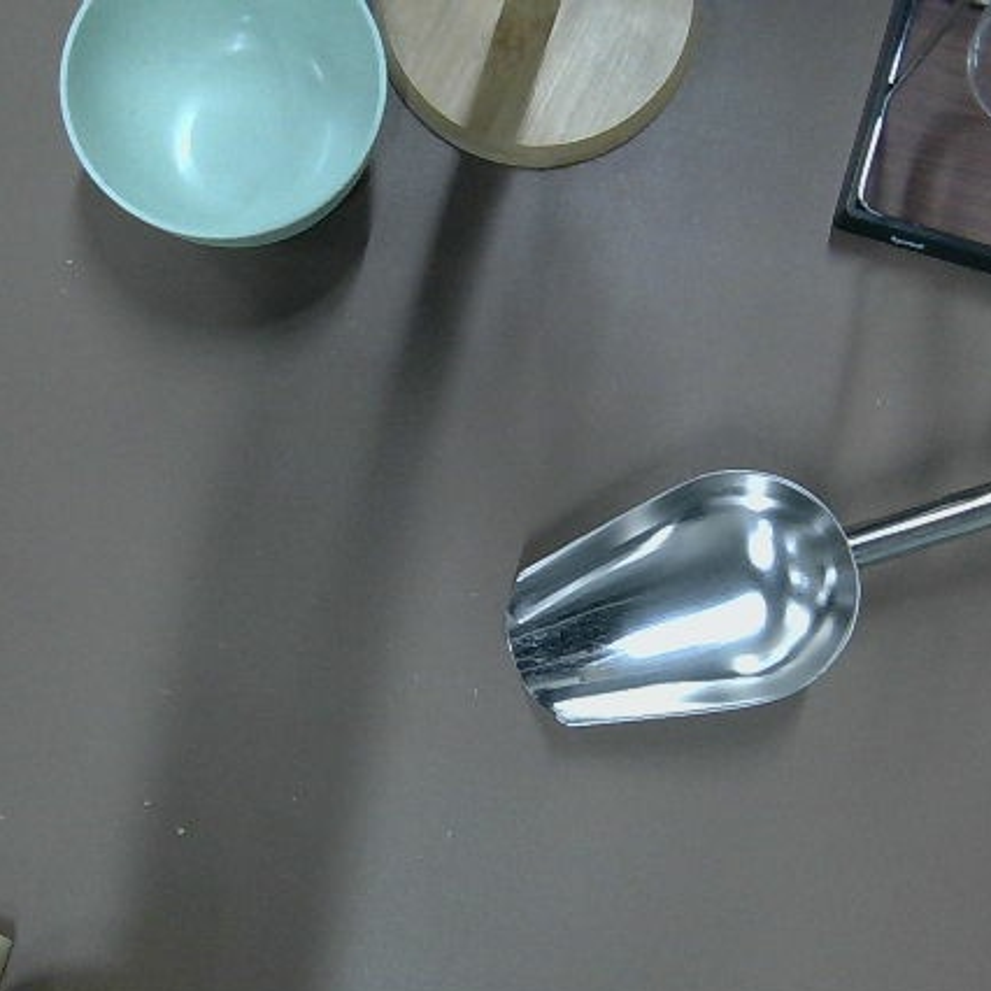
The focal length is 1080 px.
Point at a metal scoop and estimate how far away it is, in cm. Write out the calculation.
Location: (708, 603)
Edge pixels: (779, 478), (813, 680)
Apparent span = sqrt((813 - 779)^2 + (680 - 478)^2) = 205 px
Real span ≈ 8.4 cm
Depth = focal length * real span / apparent span = 1080 * 8.4 / 205 = 44.3 cm
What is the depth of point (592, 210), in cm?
49.6
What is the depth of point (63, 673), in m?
0.477
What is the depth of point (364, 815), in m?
0.473
